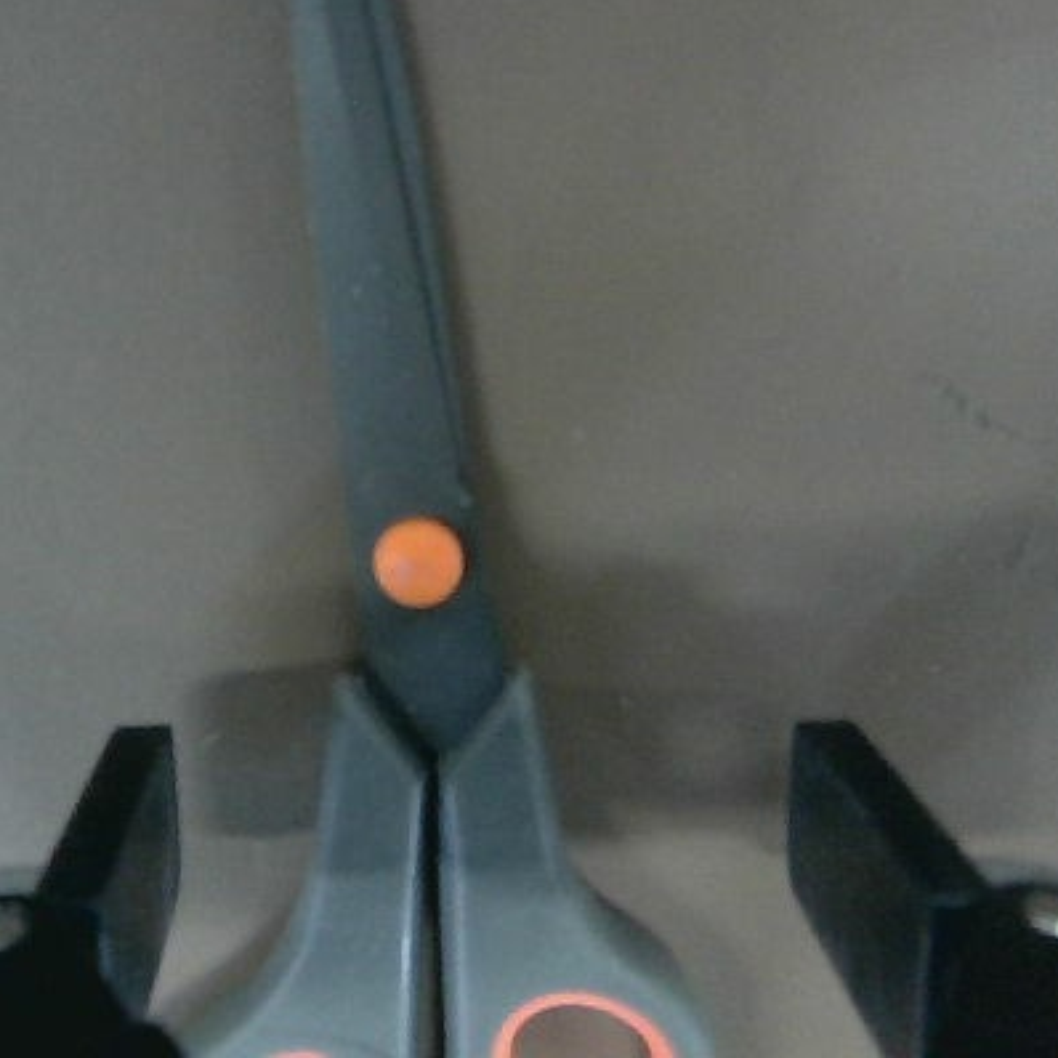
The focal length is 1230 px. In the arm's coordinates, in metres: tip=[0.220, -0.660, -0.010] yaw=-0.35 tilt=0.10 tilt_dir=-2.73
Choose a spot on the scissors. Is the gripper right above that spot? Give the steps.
Scissors: pixel (442, 926)
Where the gripper would land: (477, 865)
Offset right in the picture: about -0.004 m
Offset up in the picture: about 0.001 m
Picture right, in the arm's axes = (cos(yaw), sin(yaw)) = (cos(-0.35), sin(-0.35)) = (0.939, -0.343)
Picture up, in the arm's axes = (-sin(yaw), cos(yaw)) = (0.343, 0.939)
Move = offset right * picture right + offset up * picture up = -0.004 * (0.939, -0.343) + 0.001 * (0.343, 0.939) = (-0.003, 0.002) m
Target = tip + move = (0.220, -0.660) + (-0.003, 0.002) = (0.217, -0.658) m
Distance to move = sqrt((-0.003)^2 + 0.002^2) = 0.004 m
Lined up (within 0.02 m)? 0.004 < 0.02, so yes
